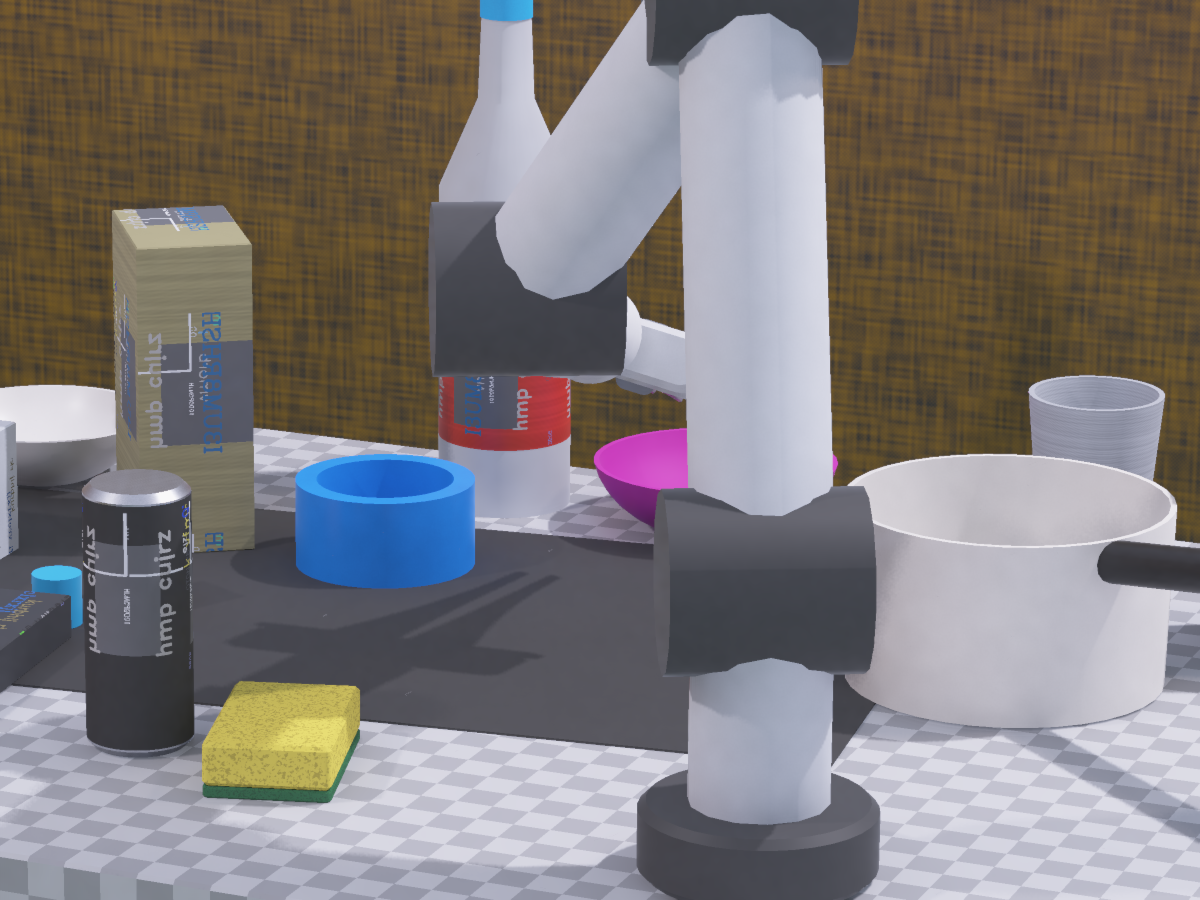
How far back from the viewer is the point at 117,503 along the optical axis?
233.4cm

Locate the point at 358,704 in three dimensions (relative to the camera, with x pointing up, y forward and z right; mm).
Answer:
(-125, 2390, -119)

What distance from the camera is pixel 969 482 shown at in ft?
8.39

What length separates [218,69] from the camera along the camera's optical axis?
10.599 feet

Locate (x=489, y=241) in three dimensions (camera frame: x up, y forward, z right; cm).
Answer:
(10.0, 233.1, -5.3)

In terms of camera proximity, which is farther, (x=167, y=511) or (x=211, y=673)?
(x=211, y=673)

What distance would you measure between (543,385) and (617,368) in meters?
0.41

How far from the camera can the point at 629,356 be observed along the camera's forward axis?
8.105ft

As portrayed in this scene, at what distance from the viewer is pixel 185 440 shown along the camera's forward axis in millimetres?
2678

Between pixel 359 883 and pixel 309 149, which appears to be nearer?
pixel 359 883

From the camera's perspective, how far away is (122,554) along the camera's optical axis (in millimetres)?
2340

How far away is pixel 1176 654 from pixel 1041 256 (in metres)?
0.55

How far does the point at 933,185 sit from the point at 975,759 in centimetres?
74.7

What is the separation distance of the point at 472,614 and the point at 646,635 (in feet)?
0.32

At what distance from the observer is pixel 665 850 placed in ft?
7.18

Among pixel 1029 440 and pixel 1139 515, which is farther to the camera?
pixel 1029 440

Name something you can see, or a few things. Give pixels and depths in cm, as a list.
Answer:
- pot [1020,601]: 240.4 cm
- box [187,361]: 266.6 cm

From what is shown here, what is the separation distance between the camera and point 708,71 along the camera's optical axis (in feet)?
7.19
